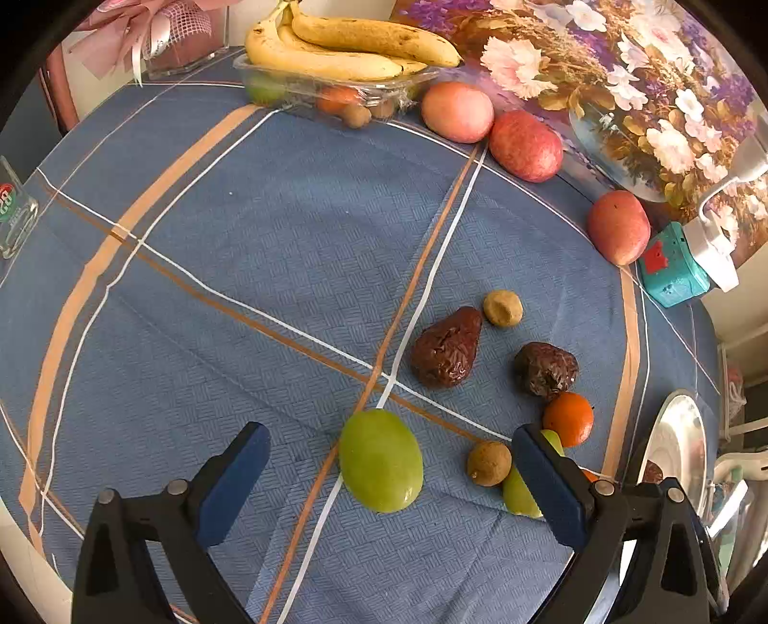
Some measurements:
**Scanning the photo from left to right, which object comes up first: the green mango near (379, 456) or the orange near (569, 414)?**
the green mango

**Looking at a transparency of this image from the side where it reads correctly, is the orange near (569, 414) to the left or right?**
right

